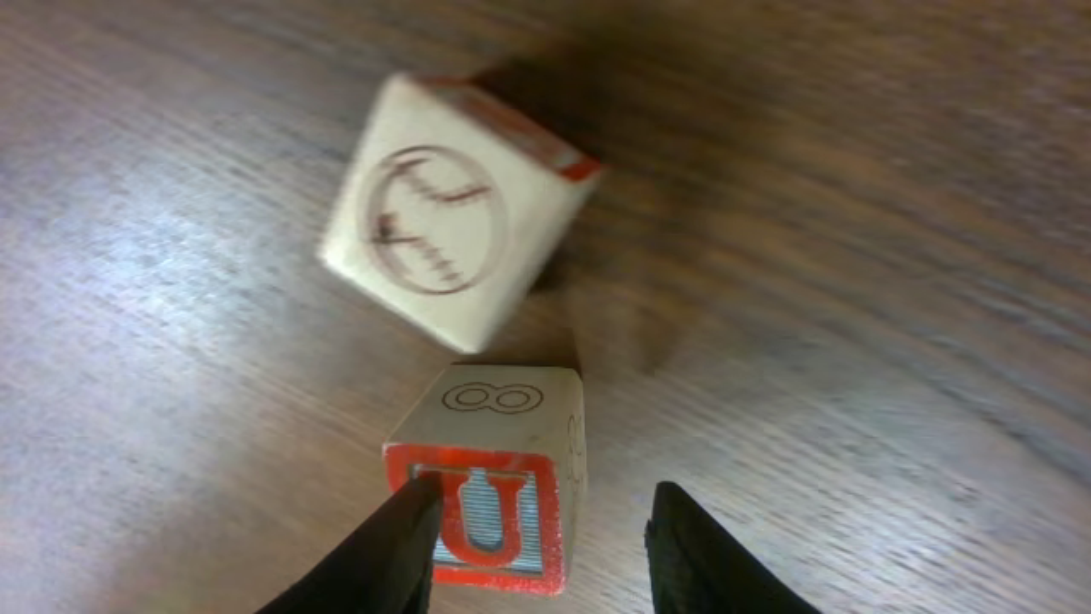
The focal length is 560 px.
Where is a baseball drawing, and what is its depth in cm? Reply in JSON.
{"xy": [433, 222], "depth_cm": 7.7}
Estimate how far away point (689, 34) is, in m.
0.090
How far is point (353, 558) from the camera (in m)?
0.066
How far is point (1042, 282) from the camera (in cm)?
9.2
